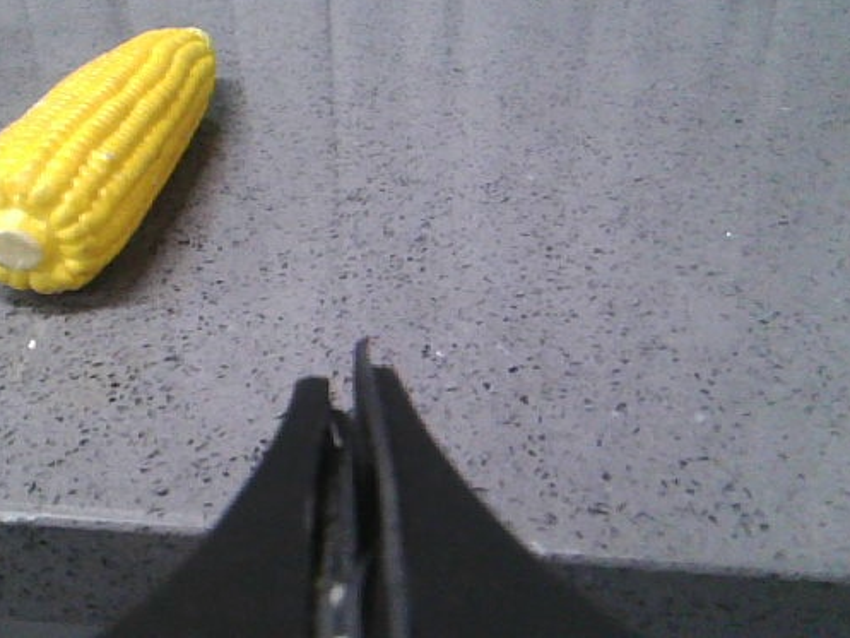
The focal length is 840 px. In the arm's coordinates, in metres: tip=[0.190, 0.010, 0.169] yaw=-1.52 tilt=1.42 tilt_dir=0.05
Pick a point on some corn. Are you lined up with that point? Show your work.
Corn: pixel (59, 192)
Going straight down, the gripper lands: below the picture
Gap right in the picture ≈ -0.083 m
Gap up in the picture ≈ 0.125 m
Picture right, in the arm's axes = (cos(yaw), sin(yaw)) = (cos(-1.52), sin(-1.52)) = (0.051, -0.999)
Picture up, in the arm's axes = (-sin(yaw), cos(yaw)) = (0.999, 0.051)
Move = gap right · picture right + gap up · picture up = -0.083 · (0.051, -0.999) + 0.125 · (0.999, 0.051) = (0.121, 0.089) m
Goal = tip + move = (0.190, 0.010) + (0.121, 0.089) = (0.311, 0.099) m
Distance to move = √(0.121² + 0.089²) = 0.150 m
Lined up (within 0.02 m)? 0.150 ≥ 0.02, so no
